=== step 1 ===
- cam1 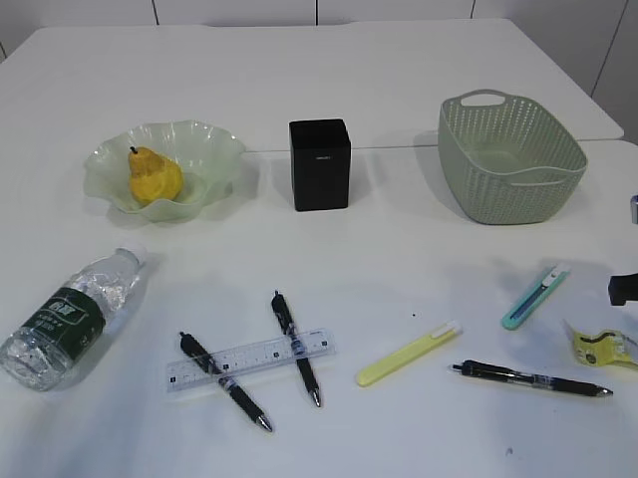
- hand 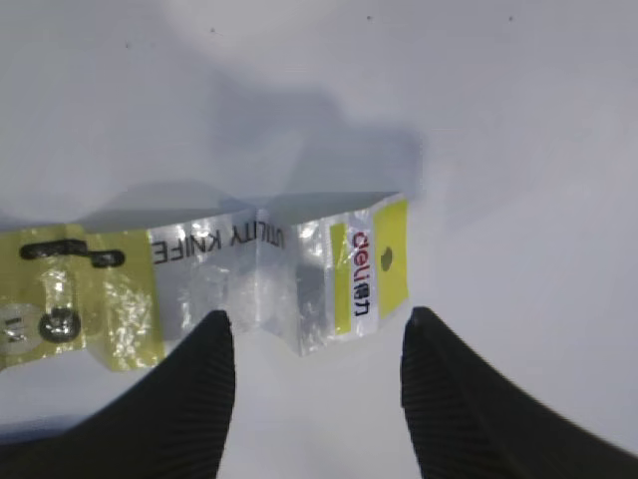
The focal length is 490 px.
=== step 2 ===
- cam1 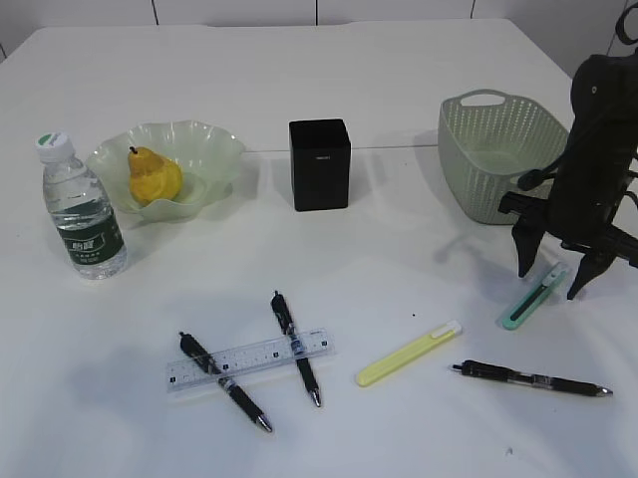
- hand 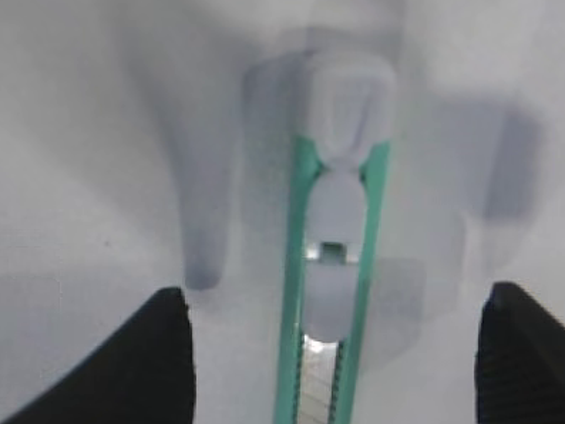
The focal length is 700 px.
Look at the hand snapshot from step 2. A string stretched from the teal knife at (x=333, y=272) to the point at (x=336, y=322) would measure 1.0 cm.
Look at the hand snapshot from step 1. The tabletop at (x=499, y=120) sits 15.2 cm from the camera.
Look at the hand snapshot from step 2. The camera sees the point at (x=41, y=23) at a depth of 11.0 cm.
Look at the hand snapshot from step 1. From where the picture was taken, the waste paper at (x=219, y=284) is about 14.1 cm away.
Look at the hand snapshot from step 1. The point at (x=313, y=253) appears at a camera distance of 13.2 cm.
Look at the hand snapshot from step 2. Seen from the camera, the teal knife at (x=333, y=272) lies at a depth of 11.7 cm.
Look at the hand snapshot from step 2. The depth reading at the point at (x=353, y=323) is 12.8 cm.
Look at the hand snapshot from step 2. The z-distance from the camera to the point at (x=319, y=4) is 10.7 cm.
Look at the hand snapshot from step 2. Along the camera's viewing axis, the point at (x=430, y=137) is 11.7 cm out.
